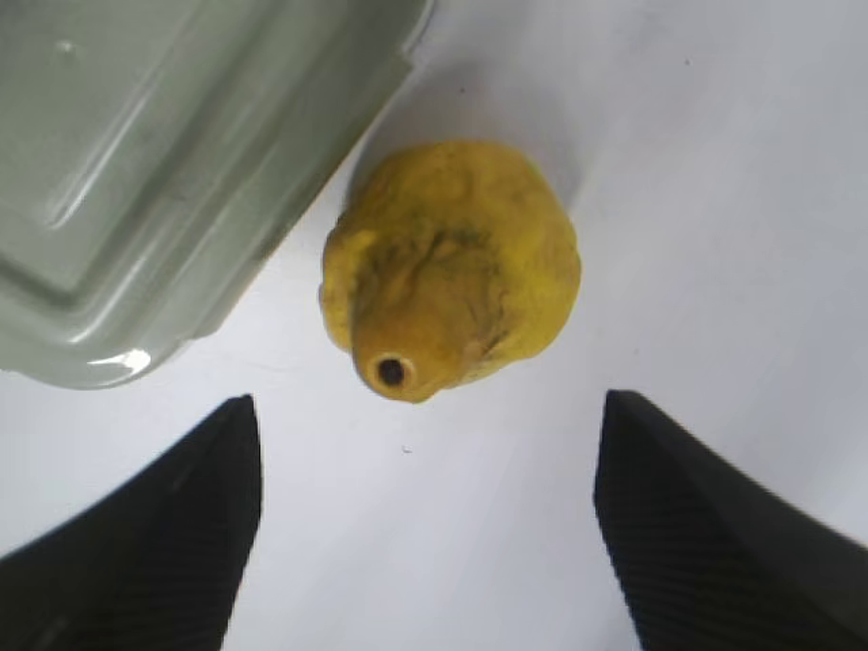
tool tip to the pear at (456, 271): 4.1 centimetres
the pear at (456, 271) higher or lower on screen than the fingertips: higher
